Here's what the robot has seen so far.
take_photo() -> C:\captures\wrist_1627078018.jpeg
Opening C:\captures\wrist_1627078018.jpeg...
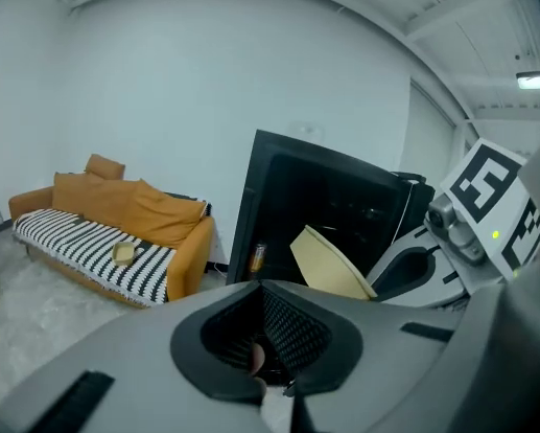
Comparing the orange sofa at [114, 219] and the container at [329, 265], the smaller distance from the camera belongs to the container.
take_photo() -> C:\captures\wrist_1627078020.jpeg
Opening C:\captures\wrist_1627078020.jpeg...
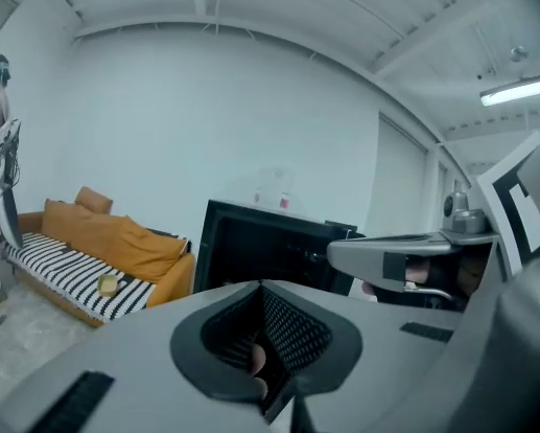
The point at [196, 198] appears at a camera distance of 117.3 cm.
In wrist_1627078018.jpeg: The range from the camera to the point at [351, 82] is 106.0 cm.
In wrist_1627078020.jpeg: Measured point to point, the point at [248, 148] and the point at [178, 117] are 65.4 cm apart.
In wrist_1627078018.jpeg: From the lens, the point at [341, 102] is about 110.4 cm away.
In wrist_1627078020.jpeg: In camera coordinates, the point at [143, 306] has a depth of 64.8 cm.
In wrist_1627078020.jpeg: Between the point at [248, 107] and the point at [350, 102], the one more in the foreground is the point at [248, 107].
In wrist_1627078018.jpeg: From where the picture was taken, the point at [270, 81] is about 97.7 cm away.
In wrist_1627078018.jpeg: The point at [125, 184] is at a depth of 90.0 cm.
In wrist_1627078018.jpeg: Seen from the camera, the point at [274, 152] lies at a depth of 31.3 cm.
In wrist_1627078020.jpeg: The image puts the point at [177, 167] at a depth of 110.0 cm.
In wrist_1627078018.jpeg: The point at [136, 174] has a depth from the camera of 100.6 cm.
